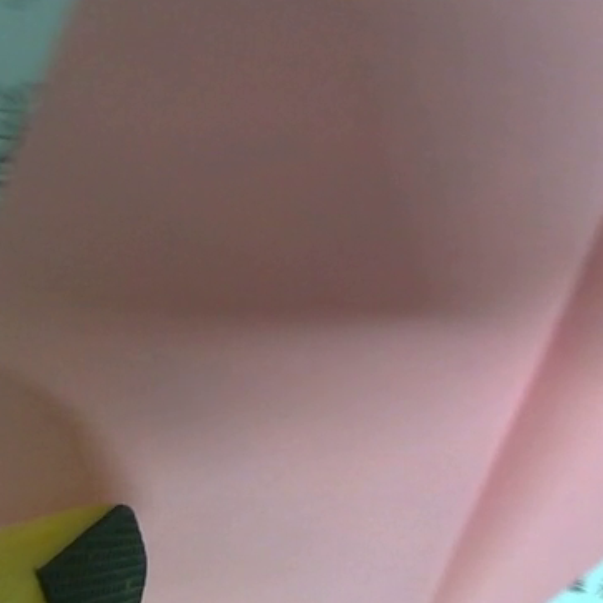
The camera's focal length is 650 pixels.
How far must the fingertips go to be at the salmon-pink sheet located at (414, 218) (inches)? 2.1 inches
